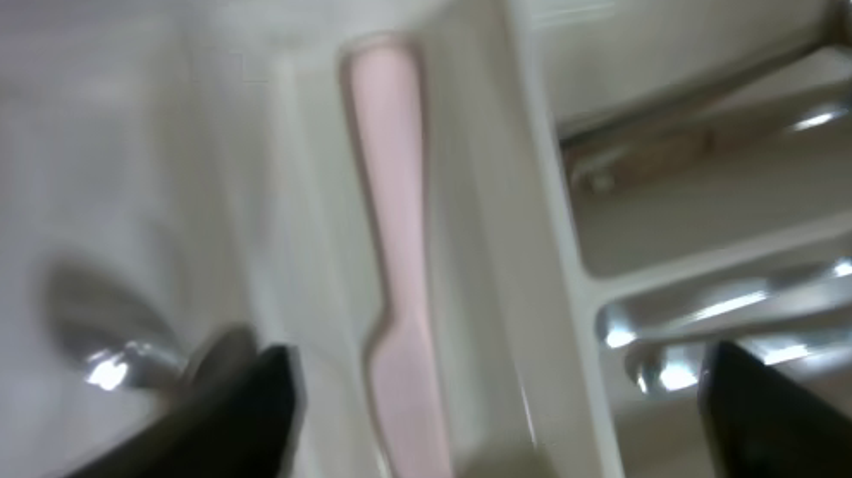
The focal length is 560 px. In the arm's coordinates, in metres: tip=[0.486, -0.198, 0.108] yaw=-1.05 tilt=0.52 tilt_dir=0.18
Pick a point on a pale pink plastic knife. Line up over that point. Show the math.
Pale pink plastic knife: at (391, 260)
Going straight down, the gripper lands at: (446, 275)
Error right in the image ≈ -0.019 m
Error up in the image ≈ 0.006 m
Image right, in the arm's axes = (cos(yaw), sin(yaw)) = (cos(-1.05), sin(-1.05)) = (0.498, -0.867)
Image up, in the arm's axes = (-sin(yaw), cos(yaw)) = (0.867, 0.498)
Move = error right * image right + error up * image up = -0.019 * (0.498, -0.867) + 0.006 * (0.867, 0.498) = (-0.004, 0.019) m
New position = tip + move = (0.486, -0.198) + (-0.004, 0.019) = (0.482, -0.179) m
Length of the move = sqrt((-0.004)^2 + 0.019^2) = 0.019 m
Lined up before the move (within 0.02 m)? 0.019 < 0.02, so yes
